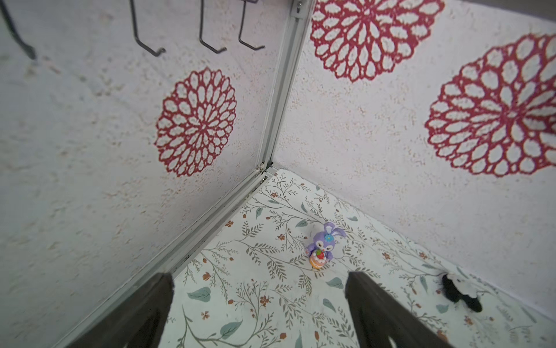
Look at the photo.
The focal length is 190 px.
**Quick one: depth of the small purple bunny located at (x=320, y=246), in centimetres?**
~32.7 centimetres.

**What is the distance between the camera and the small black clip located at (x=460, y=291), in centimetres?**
~34.7 centimetres.

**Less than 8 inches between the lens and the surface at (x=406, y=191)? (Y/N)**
N.

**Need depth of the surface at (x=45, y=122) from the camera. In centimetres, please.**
~15.7 centimetres.

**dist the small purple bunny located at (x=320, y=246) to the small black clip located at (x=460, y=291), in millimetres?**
~271 millimetres.

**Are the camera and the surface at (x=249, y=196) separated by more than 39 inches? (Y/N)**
N.

